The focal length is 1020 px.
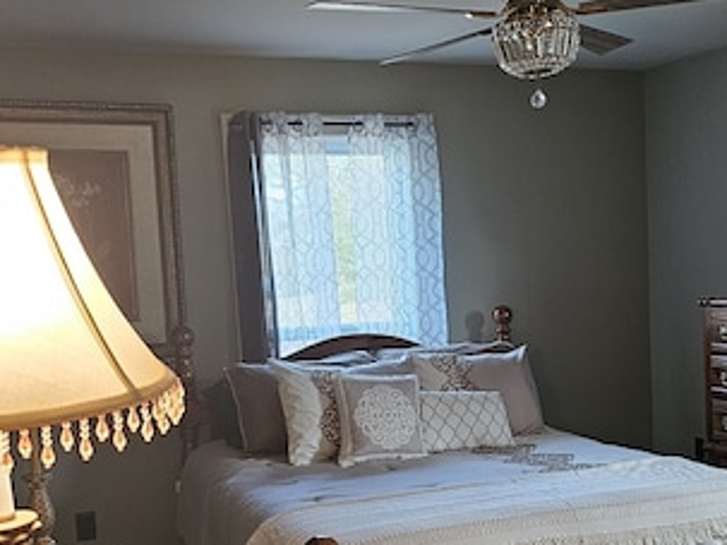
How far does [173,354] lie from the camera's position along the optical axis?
4.54 metres

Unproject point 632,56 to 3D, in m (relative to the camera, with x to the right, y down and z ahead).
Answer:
(1.30, -1.04, 4.97)

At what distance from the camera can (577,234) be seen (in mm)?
5271

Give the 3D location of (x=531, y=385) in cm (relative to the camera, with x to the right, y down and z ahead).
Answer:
(73, 49, 439)

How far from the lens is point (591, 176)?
5.31 meters

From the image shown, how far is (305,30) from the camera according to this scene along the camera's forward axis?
14.0 ft

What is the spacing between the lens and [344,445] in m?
3.80

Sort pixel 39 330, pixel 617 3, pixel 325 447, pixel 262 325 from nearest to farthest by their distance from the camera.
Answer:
pixel 39 330 → pixel 617 3 → pixel 325 447 → pixel 262 325

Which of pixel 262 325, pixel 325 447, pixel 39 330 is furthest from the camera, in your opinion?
pixel 262 325

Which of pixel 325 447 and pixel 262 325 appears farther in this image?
pixel 262 325

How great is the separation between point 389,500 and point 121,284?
78.5 inches

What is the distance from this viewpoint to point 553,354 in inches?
206

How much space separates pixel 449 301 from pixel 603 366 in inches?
38.1

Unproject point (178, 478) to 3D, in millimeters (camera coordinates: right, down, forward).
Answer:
(-814, 916, 4524)

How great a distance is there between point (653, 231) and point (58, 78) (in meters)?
3.00

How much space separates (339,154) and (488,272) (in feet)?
3.11

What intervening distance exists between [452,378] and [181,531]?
131 cm

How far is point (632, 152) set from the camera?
5402mm

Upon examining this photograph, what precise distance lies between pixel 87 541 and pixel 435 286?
77.1 inches

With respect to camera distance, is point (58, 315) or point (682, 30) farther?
point (682, 30)

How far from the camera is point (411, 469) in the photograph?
358 centimetres

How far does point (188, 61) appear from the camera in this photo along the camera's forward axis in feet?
15.3

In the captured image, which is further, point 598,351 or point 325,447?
point 598,351
